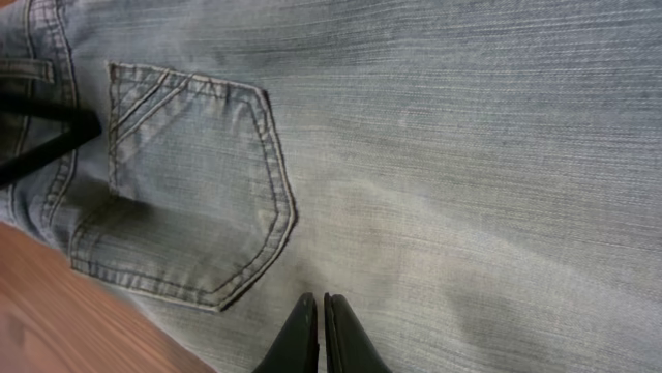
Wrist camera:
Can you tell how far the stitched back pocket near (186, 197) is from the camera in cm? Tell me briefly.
The distance from the camera to the stitched back pocket near (186, 197) is 17.1 cm.

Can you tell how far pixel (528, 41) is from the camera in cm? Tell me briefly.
The distance from the camera to pixel (528, 41) is 10.5 cm.

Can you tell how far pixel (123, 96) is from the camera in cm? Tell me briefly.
The distance from the camera to pixel (123, 96) is 18.5 cm.

